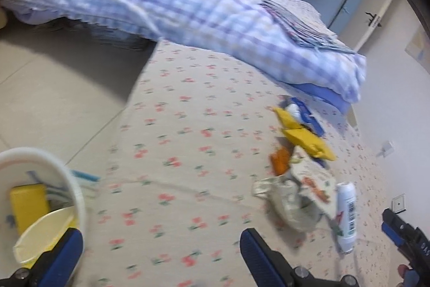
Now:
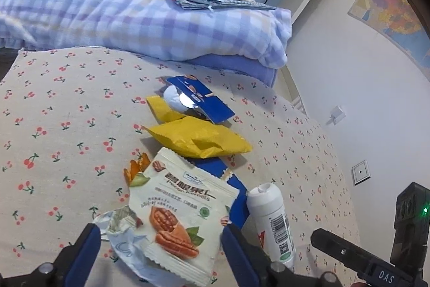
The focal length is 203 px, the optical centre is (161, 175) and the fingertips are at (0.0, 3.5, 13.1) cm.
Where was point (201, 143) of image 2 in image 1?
[316, 147]
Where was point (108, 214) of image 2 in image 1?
[267, 180]
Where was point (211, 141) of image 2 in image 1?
[320, 147]
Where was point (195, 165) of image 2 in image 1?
[312, 160]
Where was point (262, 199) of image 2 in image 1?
[346, 189]
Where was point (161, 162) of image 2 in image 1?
[300, 153]
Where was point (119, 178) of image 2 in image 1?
[266, 159]
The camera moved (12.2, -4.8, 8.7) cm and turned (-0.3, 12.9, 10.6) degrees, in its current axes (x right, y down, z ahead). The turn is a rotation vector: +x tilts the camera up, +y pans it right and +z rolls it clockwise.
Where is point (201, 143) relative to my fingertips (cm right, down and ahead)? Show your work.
Same point in image 1: (316, 147)
Lens distortion: too large to triangulate
Depth ≈ 19.3 cm
Right of the camera = (x - centre x) * depth / focal length = (201 - 161) * 19.3 / 203 = 3.8 cm
Down from the camera = (y - centre y) * depth / focal length = (143 - 175) * 19.3 / 203 = -3.0 cm
Offset = (right, down, depth) - fingertips = (3.8, -3.0, 19.3) - (0.0, 3.5, 13.1) = (3.8, -6.5, 6.2) cm
Between the fingers? no
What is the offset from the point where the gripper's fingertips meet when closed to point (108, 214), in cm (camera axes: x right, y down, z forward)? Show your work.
Same point in image 1: (267, 180)
Lens distortion: too large to triangulate
Depth ≈ 15.7 cm
Right of the camera = (x - centre x) * depth / focal length = (108 - 161) * 15.7 / 203 = -4.1 cm
Down from the camera = (y - centre y) * depth / focal length = (214 - 175) * 15.7 / 203 = 3.0 cm
Offset = (right, down, depth) - fingertips = (-4.1, 3.0, 15.7) - (0.0, 3.5, 13.1) = (-4.1, -0.5, 2.6) cm
Between the fingers? no
